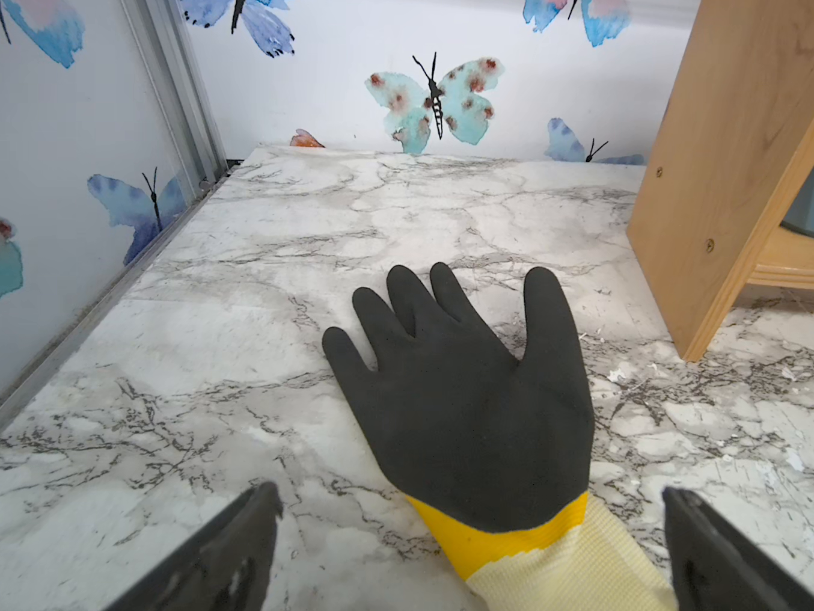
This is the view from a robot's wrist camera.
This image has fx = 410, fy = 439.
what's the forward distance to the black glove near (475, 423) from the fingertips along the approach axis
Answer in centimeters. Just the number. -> 9.1
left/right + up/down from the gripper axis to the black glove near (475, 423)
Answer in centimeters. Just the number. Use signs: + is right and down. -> (0.4, 6.8)
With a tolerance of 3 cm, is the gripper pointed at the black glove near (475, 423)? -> no
